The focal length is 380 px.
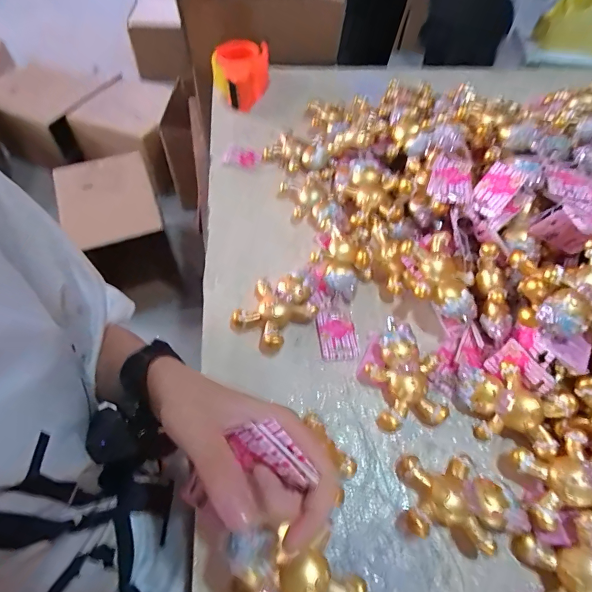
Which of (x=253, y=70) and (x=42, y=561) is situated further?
(x=253, y=70)

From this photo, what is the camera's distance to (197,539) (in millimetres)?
351

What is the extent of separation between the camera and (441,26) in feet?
4.039

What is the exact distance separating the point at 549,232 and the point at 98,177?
1108 millimetres

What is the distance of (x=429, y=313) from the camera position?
49.3 cm

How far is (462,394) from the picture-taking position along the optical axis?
41.6 cm

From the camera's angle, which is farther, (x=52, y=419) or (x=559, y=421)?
(x=559, y=421)

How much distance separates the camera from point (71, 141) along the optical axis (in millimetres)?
1399

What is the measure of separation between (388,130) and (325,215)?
0.191 meters

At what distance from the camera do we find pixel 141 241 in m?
1.060

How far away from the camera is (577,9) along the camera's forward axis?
923 mm

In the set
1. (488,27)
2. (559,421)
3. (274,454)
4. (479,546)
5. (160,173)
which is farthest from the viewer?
(160,173)

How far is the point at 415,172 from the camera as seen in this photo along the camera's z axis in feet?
1.769

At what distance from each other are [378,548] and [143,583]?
0.732 ft

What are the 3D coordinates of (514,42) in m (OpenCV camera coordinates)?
(0.588, -0.679, 1.024)

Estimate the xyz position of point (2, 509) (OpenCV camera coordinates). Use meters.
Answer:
(-0.162, 0.118, 0.211)

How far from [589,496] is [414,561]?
0.169m

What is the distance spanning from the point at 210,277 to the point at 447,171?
335mm

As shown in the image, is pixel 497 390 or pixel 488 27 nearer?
pixel 497 390

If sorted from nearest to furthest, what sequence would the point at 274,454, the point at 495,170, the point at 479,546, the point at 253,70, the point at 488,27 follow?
the point at 274,454 → the point at 479,546 → the point at 495,170 → the point at 253,70 → the point at 488,27

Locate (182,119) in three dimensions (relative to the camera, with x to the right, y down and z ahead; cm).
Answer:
(-34.3, -53.4, 115.3)

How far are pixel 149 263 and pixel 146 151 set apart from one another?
0.574m

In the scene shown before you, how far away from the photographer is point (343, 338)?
0.459 m
